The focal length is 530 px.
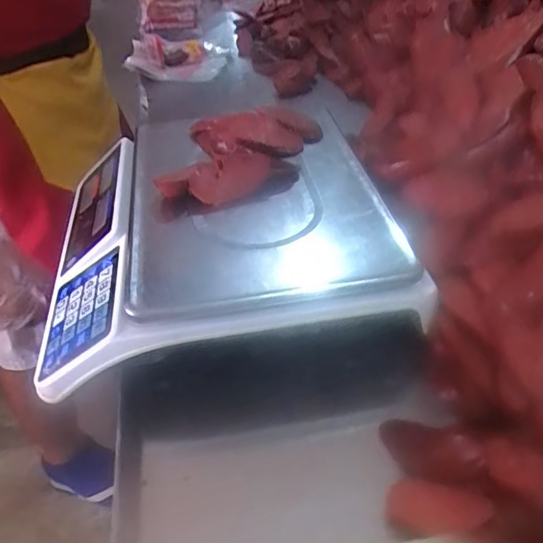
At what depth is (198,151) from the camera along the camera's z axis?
55.7cm

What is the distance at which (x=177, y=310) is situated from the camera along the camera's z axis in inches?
15.27

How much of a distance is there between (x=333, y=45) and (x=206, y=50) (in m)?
0.317

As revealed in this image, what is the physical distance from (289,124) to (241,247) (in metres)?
0.215

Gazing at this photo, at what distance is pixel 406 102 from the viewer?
693mm

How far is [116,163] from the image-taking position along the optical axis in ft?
1.987

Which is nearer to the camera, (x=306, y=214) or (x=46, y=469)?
(x=306, y=214)

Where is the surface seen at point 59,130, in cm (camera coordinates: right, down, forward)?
(-29.6, -19.7, 73.3)

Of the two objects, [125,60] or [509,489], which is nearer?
[509,489]

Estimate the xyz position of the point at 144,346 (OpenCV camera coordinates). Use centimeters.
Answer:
(-9.6, 5.7, 39.8)

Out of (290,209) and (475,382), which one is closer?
(475,382)

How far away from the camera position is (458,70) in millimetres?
582

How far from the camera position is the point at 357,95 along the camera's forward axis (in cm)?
92.3

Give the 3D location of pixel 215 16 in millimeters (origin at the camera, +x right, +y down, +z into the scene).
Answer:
(-178, -808, 1670)

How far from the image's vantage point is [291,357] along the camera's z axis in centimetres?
45.7

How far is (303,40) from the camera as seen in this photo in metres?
1.122

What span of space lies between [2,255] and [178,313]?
15.41 inches

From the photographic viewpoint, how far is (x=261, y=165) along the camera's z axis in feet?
1.632

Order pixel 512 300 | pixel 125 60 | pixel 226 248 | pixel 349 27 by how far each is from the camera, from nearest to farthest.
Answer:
pixel 512 300 → pixel 226 248 → pixel 349 27 → pixel 125 60

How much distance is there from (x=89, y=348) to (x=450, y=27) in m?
0.585

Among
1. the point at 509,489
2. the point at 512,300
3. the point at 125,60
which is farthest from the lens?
the point at 125,60

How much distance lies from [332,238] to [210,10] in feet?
4.618

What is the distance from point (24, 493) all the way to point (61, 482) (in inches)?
4.60
